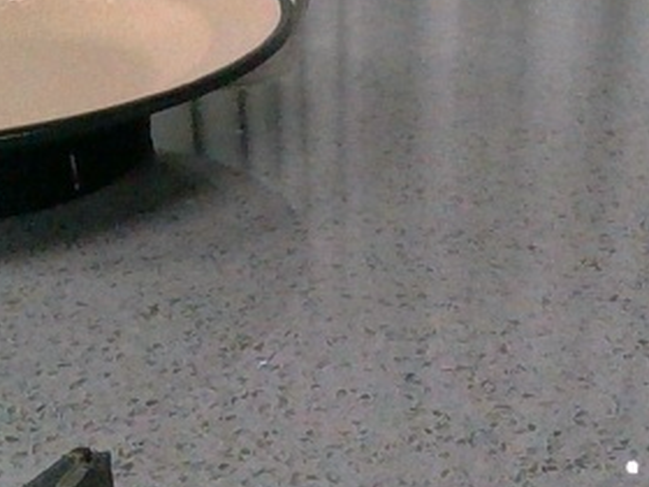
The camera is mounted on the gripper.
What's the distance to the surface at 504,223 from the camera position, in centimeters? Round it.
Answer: 29 cm
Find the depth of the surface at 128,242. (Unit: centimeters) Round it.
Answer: 29 cm
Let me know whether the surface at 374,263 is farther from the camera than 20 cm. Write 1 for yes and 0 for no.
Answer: 1
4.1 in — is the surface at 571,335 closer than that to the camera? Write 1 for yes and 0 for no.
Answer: 0
